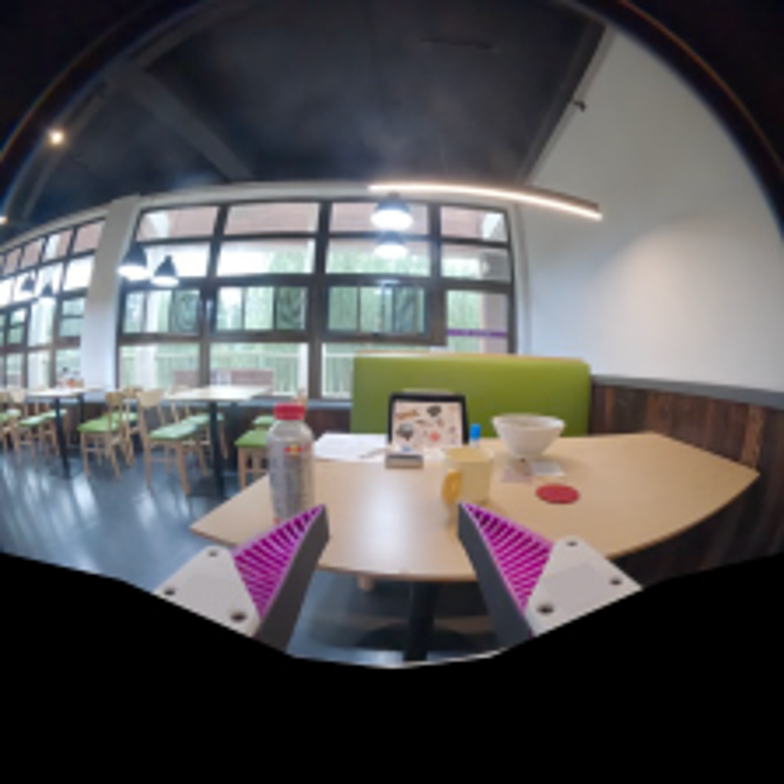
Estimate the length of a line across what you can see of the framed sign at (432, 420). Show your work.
Physical span ≈ 25.2 cm
Endpoints: (390, 420), (467, 420)
Span in the image = 467 − 390 = 77 px
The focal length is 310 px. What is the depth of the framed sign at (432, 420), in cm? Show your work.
Distance = focal length × physical span ÷ span in the image = 310 × 25.2 ÷ 77 = 101.5 cm
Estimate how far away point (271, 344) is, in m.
3.209
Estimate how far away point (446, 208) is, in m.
3.242
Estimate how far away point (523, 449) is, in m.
0.718
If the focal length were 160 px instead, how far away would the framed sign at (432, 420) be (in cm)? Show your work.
Distance = focal length × physical span ÷ span in the image = 160 × 25.2 ÷ 77 = 52.4 cm
